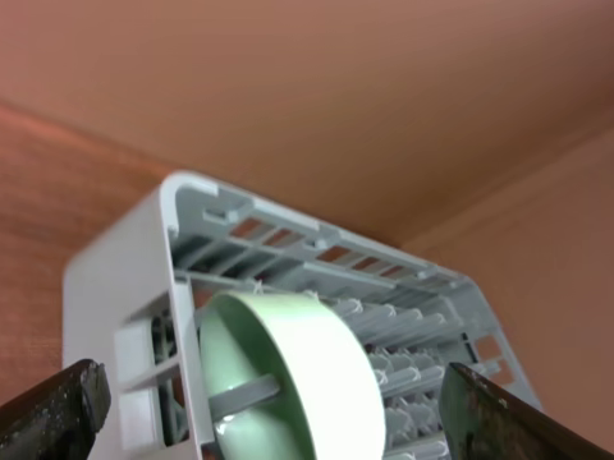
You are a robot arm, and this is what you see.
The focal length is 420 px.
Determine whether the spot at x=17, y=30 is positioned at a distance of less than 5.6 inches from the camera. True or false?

false

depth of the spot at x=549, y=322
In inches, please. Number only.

22.4

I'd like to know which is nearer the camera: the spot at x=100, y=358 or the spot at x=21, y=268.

spot at x=100, y=358

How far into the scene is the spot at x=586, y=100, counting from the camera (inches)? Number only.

20.2

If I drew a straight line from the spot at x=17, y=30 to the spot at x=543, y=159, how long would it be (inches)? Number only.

24.2

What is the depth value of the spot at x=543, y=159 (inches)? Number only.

23.5

